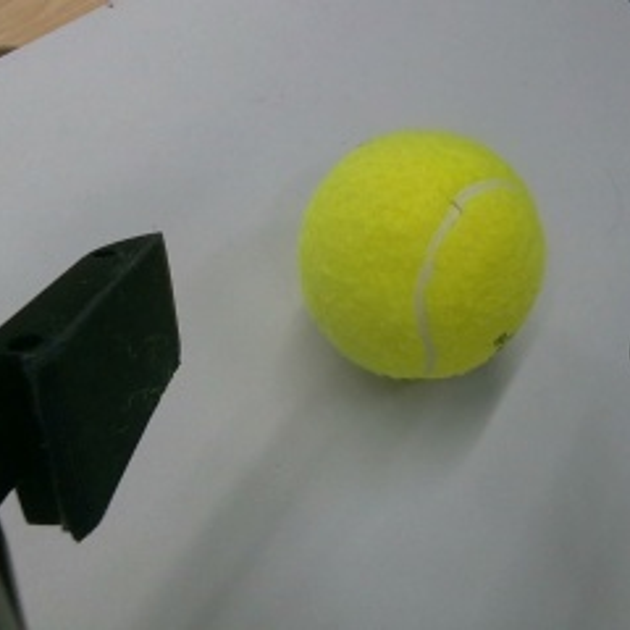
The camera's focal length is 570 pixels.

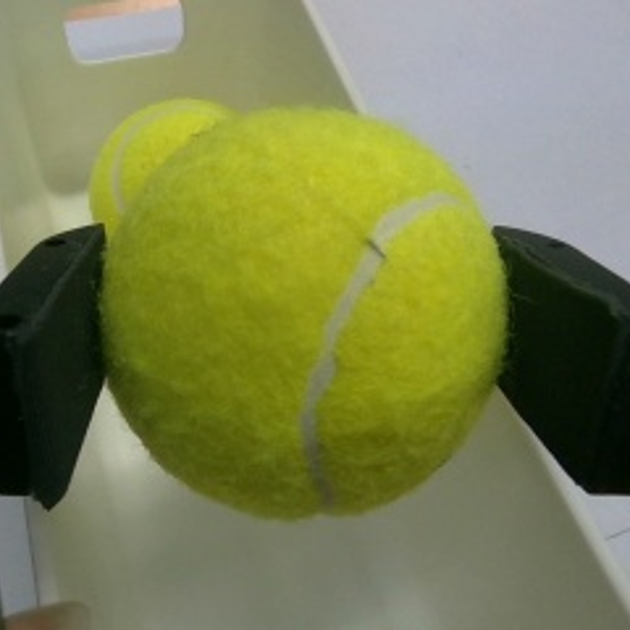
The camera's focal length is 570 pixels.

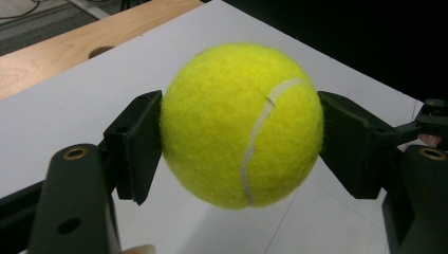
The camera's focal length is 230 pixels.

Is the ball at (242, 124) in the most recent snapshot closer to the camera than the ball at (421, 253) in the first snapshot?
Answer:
yes
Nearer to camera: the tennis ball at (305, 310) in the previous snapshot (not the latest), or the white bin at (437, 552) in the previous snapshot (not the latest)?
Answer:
the tennis ball
